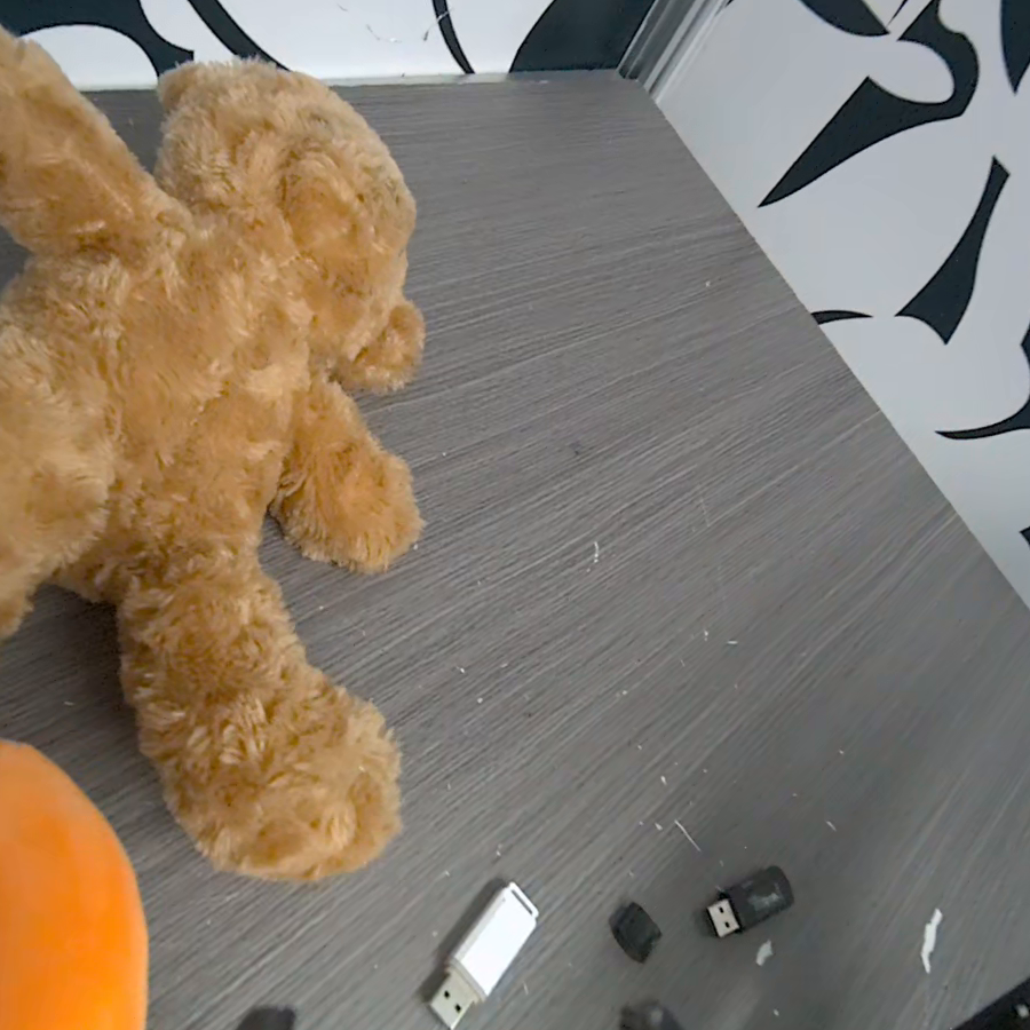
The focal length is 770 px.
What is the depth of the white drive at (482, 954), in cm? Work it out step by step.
Actual span ≈ 5.4 cm
Opposite edges: (440, 1019), (524, 892)
Span in the image = √((524 − 440)² + (1019 − 892)²) = 152 px
Distance = focal length × actual span ÷ span in the image = 770 × 5.4 ÷ 152 = 27.4 cm
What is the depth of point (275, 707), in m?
0.22
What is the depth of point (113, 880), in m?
0.19
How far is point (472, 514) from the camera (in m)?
0.38
